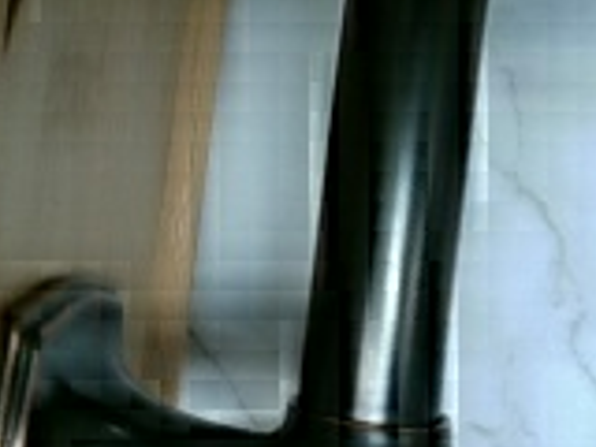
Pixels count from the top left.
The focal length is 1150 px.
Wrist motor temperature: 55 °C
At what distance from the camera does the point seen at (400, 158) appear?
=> 13.4 cm
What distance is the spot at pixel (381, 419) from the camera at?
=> 13.5 cm
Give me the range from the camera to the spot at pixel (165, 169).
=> 22.3 cm
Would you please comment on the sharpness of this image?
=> The image is blurry, with blocky compression artefacts.
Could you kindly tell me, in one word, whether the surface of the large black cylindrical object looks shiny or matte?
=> Shiny
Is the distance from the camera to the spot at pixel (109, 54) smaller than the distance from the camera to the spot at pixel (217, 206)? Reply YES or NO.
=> YES
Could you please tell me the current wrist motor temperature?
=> The wrist motor temperature is 55 °C.
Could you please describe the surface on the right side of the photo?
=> Pale, marble-like surface with grey veins
